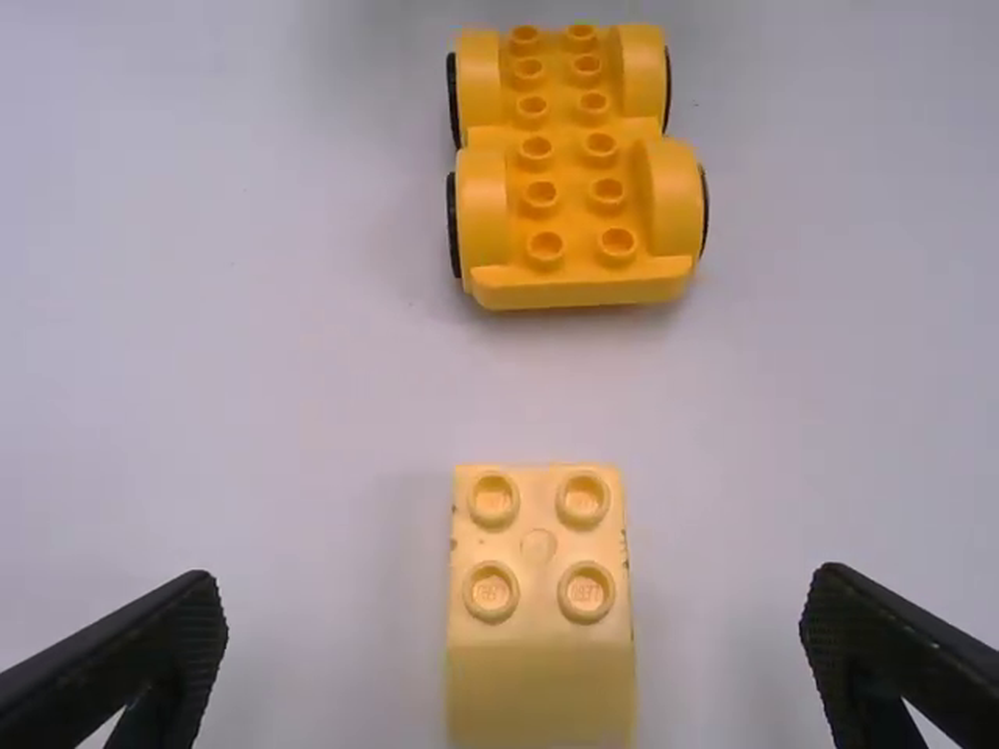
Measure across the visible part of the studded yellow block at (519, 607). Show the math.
Real size ≈ 3.0 cm
Endpoints: (450, 607), (629, 607)
Size in the image = 629 − 450 = 179 px
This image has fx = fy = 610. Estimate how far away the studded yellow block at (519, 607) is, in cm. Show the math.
Distance from the camera = focal length × real size ÷ size in the image = 610 × 3.0 ÷ 179 = 10.2 cm
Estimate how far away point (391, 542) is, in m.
0.127
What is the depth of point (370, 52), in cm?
21.0
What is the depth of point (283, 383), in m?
0.147
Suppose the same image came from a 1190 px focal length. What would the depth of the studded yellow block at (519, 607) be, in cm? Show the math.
Distance from the camera = focal length × real size ÷ size in the image = 1190 × 3.0 ÷ 179 = 19.9 cm
